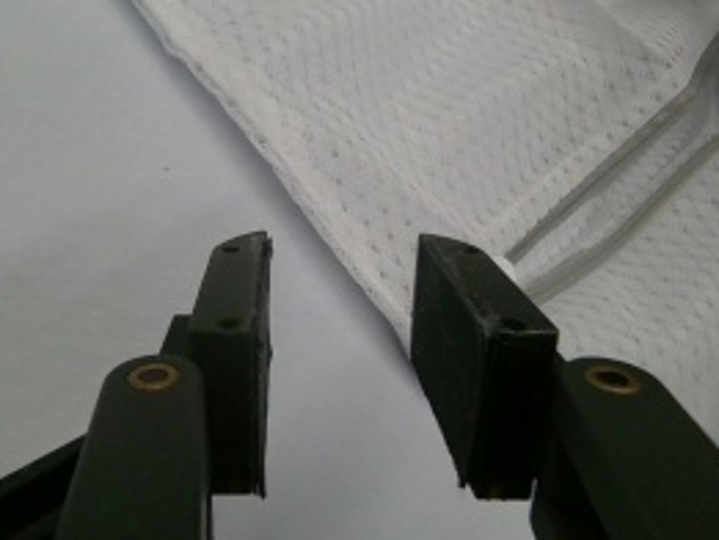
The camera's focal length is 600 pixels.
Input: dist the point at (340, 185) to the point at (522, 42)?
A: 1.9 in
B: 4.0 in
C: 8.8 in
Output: B: 4.0 in
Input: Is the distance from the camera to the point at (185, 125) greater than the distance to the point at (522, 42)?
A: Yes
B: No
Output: B: No
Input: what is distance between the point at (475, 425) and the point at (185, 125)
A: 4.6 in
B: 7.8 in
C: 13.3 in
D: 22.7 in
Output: A: 4.6 in
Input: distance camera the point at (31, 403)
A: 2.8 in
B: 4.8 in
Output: B: 4.8 in
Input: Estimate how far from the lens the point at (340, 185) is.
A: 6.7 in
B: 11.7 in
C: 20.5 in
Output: A: 6.7 in
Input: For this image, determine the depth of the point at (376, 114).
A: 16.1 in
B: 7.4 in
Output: B: 7.4 in
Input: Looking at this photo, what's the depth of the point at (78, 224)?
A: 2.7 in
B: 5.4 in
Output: B: 5.4 in
